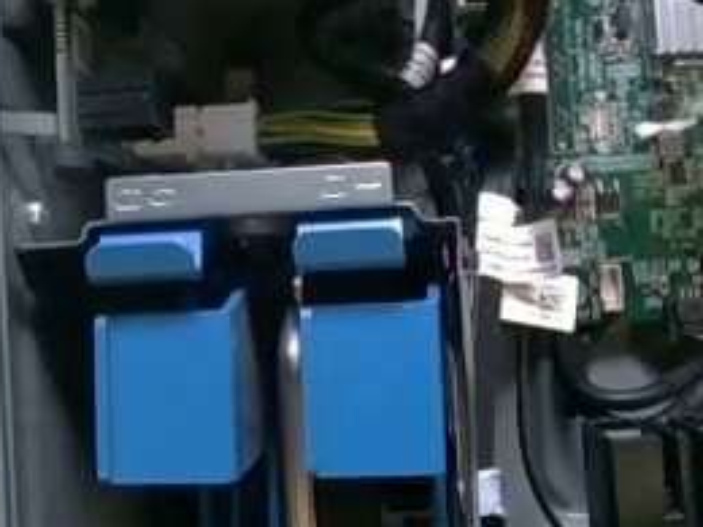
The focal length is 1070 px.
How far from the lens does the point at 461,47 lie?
299 millimetres

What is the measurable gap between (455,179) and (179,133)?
0.071 metres

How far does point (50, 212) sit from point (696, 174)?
0.613 feet

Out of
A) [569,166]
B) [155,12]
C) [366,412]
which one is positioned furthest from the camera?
[569,166]

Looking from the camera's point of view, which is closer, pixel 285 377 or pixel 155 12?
pixel 285 377

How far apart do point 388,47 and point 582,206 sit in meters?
0.071

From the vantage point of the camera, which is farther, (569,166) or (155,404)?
(569,166)

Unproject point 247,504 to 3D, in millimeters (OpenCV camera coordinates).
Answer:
(-18, 41, 183)

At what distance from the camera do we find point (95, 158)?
0.186m

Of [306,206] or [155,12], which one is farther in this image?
[155,12]

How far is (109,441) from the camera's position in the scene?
0.163 meters

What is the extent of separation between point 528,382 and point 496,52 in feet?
0.366

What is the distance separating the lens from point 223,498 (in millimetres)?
186

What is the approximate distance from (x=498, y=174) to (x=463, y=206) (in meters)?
0.011

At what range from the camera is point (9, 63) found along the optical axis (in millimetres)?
166

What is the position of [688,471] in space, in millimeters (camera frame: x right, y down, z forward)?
(69, 43, 220)

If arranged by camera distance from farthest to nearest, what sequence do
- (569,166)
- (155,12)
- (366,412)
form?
1. (569,166)
2. (155,12)
3. (366,412)

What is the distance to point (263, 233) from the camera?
6.57 inches

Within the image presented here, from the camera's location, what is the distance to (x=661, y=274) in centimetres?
29.3

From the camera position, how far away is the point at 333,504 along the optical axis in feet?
0.548

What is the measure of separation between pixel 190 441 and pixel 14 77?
0.064 m

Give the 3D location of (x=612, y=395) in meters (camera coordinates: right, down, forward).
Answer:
(0.071, 0.036, 0.289)

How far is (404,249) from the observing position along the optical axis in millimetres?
156
